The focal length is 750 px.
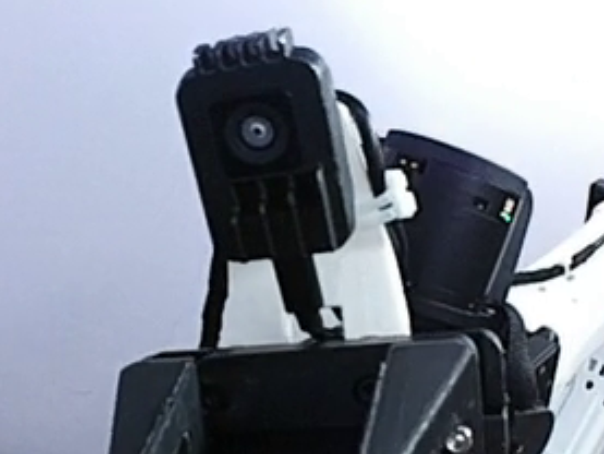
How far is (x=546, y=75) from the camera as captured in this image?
0.660 m

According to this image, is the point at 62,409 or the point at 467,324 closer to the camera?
the point at 467,324

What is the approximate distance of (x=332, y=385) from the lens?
7.22 inches

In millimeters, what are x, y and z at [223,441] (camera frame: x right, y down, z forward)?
(-20, 57, 191)

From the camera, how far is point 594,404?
0.479m

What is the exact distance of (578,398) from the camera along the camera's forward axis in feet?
1.581

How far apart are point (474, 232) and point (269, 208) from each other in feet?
0.326

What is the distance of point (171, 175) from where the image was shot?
0.688 meters

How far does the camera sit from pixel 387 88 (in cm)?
66.8

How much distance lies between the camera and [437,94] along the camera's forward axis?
0.667 metres

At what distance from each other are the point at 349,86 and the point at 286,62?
1.688 ft

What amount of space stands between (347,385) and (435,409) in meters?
0.039

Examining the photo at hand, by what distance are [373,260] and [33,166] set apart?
1.882 feet

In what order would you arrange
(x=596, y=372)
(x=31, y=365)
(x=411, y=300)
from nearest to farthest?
(x=411, y=300) → (x=596, y=372) → (x=31, y=365)

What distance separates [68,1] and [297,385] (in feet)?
1.939

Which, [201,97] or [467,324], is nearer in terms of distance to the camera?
[201,97]

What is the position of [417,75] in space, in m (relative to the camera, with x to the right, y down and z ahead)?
(0.105, -0.137, 0.665)

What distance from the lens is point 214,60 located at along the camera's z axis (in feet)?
0.557

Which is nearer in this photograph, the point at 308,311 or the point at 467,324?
the point at 308,311

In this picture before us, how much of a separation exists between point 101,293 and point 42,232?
0.084 metres

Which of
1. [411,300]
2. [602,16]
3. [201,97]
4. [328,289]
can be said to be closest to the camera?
[201,97]

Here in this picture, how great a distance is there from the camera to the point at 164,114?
68.0 centimetres

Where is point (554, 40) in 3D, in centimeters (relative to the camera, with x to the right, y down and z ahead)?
(23.6, -17.3, 65.5)
